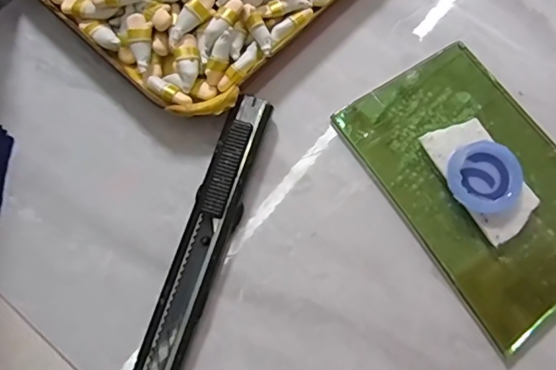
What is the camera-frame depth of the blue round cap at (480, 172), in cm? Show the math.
Opposite edges: (446, 177), (523, 177)
Actual size across the view: about 2.9 cm
Apparent size = 523 - 446 = 77 px
Focal length: about 490 px
Depth = focal length * actual size / apparent size = 490 * 2.9 / 77 = 18.5 cm
